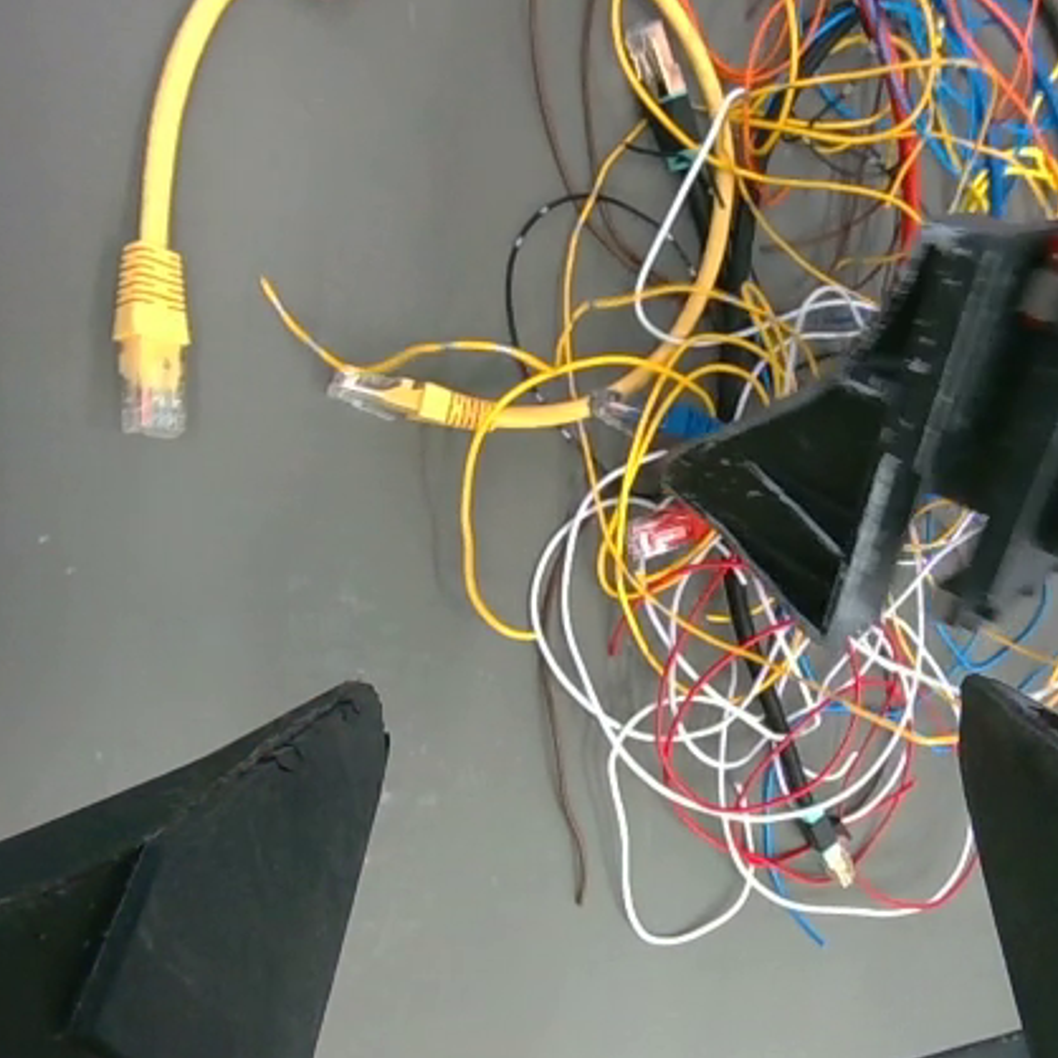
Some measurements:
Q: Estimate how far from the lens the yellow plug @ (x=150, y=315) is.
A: 220 mm
